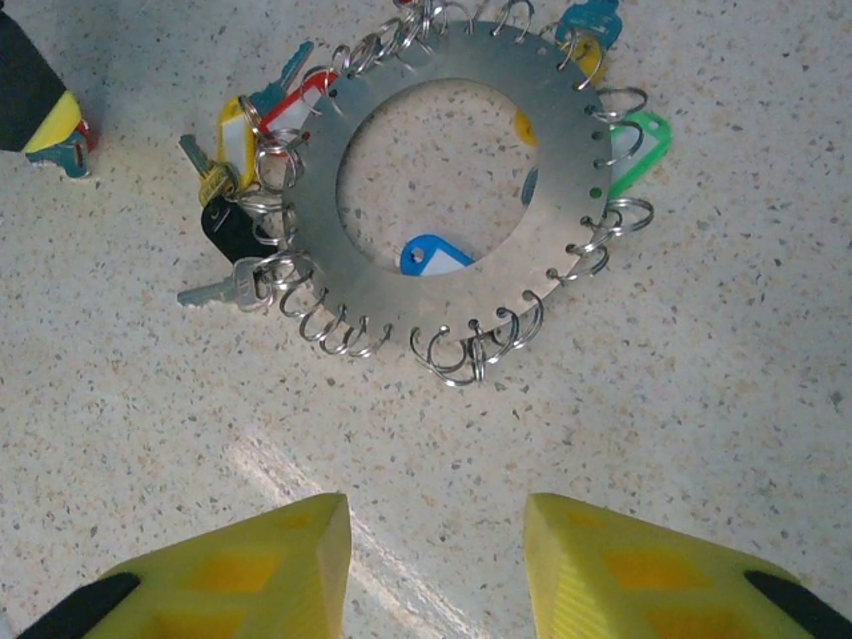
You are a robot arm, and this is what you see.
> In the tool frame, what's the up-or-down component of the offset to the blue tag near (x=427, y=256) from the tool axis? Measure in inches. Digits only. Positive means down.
-0.2
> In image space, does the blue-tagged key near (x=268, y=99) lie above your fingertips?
yes
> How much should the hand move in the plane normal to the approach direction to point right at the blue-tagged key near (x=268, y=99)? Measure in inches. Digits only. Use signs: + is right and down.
(-3.1, -2.3)
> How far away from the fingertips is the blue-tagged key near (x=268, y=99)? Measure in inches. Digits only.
9.0
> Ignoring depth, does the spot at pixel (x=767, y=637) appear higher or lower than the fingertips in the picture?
lower
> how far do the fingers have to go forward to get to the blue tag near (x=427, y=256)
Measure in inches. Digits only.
5.2
